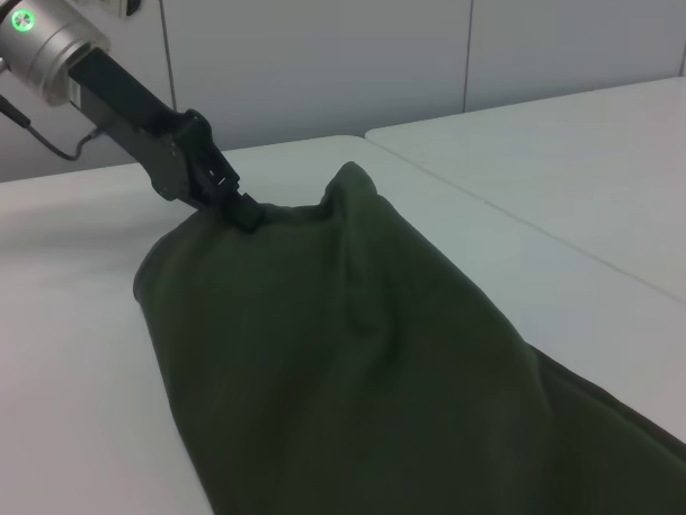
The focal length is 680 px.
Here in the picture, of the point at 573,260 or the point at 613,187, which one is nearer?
the point at 573,260

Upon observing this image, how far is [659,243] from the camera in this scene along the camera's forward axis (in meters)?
0.546

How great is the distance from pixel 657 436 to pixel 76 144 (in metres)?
0.670

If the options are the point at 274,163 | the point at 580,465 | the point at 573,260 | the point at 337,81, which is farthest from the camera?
the point at 337,81

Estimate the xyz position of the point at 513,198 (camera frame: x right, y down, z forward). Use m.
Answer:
(0.160, -0.055, 0.643)

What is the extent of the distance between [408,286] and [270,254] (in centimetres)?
11.4

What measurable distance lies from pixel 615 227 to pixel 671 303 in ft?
0.420

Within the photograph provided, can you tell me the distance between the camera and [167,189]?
53.2cm

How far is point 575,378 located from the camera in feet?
1.272

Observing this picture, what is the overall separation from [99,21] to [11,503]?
1.862 feet

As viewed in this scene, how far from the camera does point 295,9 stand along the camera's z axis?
0.807 meters

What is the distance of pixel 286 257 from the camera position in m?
0.517

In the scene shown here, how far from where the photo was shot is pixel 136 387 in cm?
39.4

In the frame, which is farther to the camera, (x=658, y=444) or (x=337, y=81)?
(x=337, y=81)

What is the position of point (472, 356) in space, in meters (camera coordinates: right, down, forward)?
(0.077, 0.059, 0.403)

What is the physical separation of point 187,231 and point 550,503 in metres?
0.353

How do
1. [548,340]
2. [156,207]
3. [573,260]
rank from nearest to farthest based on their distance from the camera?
[548,340], [573,260], [156,207]

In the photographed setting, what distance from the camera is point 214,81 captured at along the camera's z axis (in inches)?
31.76

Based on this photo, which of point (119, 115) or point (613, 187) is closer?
point (119, 115)

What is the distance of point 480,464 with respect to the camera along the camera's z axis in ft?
1.073

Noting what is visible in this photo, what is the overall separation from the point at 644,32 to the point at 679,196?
479 mm

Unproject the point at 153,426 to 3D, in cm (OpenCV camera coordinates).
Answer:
(-10.0, 8.9, 36.3)

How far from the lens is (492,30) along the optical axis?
3.002 feet
